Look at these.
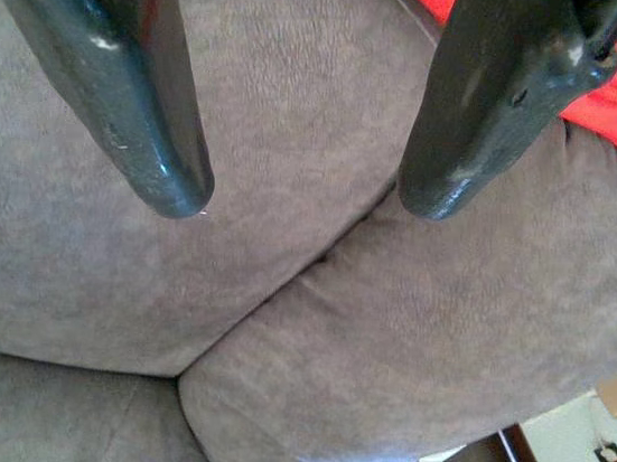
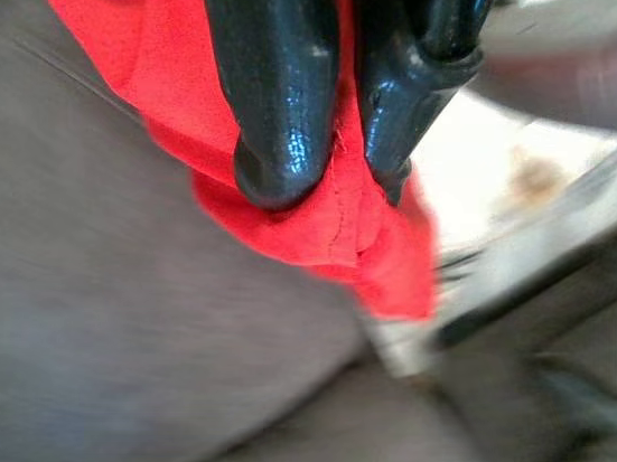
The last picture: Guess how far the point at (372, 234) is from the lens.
roughly 3.1 inches
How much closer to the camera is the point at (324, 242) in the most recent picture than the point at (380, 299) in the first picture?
11.8 inches
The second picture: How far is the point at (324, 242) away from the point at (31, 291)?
roughly 13.7 inches
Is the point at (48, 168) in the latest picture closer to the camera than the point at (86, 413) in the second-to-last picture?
yes
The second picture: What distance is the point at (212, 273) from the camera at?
roughly 16.3 inches
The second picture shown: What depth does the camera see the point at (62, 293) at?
roughly 14.0 inches
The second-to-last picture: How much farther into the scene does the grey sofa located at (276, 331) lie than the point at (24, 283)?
roughly 2.9 inches
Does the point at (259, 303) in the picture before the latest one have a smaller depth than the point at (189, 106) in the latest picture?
no
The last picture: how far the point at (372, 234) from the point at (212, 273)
roughly 13.9 inches
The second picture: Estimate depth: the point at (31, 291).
roughly 13.5 inches
